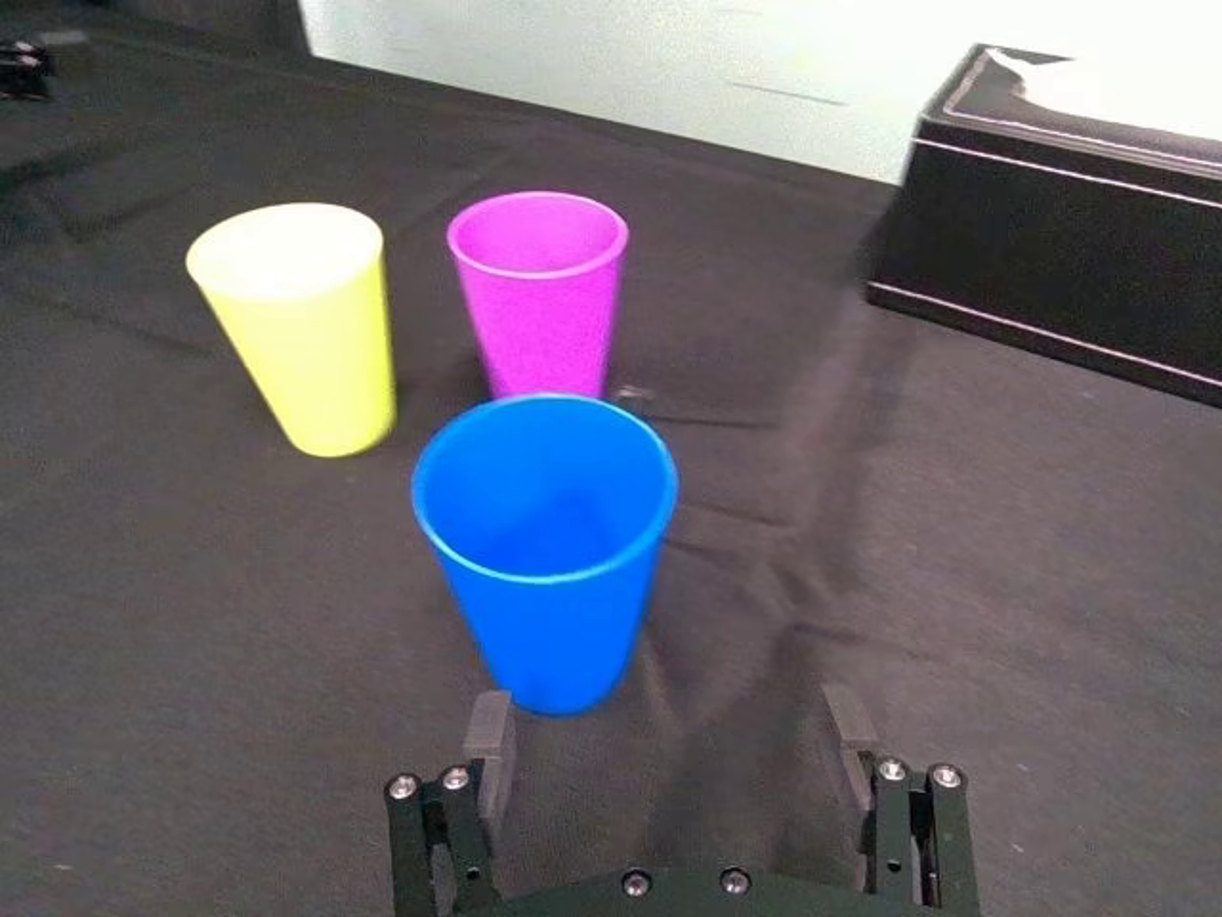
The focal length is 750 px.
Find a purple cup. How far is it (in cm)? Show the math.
Pixel: (539, 295)
Opposite edges: (464, 294), (617, 294)
Size in the image = 617 - 464 = 153 px
Real size: about 5.5 cm
Distance from the camera = focal length * real size / size in the image = 750 * 5.5 / 153 = 27.0 cm
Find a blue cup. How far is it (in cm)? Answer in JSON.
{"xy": [545, 554], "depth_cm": 24.7}
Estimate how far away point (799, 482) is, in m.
0.301
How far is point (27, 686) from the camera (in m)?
0.233
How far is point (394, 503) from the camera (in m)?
0.289
